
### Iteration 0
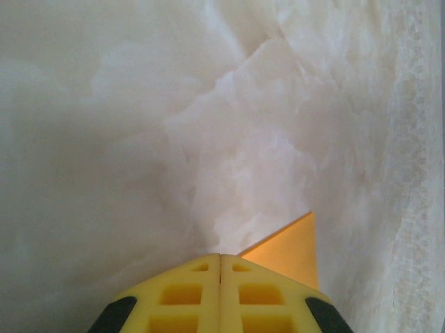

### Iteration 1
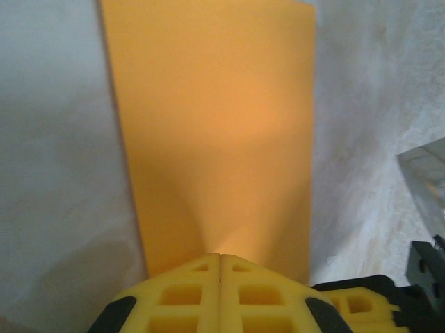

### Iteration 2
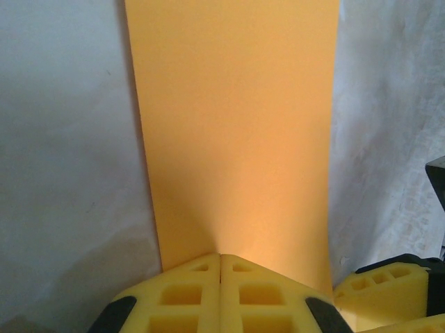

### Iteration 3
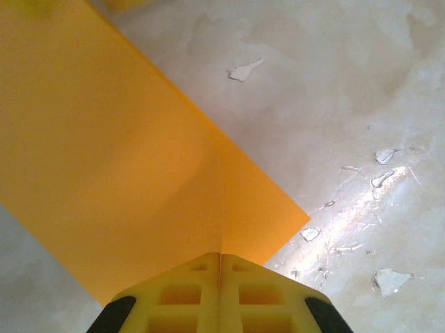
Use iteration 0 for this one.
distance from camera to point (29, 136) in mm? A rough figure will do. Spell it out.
sixty millimetres
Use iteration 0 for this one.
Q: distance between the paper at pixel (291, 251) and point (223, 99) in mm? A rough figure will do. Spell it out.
eighty-one millimetres
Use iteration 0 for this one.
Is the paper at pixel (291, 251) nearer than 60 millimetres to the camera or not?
no
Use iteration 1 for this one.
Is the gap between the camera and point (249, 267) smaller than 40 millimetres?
no
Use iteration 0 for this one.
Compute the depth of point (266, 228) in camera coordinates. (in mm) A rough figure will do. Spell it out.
one hundred twenty-one millimetres
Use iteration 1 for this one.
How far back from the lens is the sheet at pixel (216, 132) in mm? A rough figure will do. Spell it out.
ninety-five millimetres
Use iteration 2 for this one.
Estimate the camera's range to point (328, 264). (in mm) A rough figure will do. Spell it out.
one hundred sixty millimetres
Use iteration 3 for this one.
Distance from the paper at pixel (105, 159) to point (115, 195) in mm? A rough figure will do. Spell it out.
seventeen millimetres
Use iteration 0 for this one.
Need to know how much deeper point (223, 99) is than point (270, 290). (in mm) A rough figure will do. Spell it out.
thirty millimetres
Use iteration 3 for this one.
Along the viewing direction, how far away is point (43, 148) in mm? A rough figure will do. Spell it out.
one hundred twenty-four millimetres
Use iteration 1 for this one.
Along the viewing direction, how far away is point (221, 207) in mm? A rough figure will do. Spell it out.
one hundred three millimetres
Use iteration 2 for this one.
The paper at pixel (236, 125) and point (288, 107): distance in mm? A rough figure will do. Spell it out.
twenty-nine millimetres
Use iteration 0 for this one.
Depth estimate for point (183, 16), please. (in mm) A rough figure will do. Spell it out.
eighty-eight millimetres
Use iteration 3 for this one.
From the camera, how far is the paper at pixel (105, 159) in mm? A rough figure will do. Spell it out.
one hundred twenty-two millimetres
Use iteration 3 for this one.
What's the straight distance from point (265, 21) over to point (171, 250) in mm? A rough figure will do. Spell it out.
one hundred ten millimetres
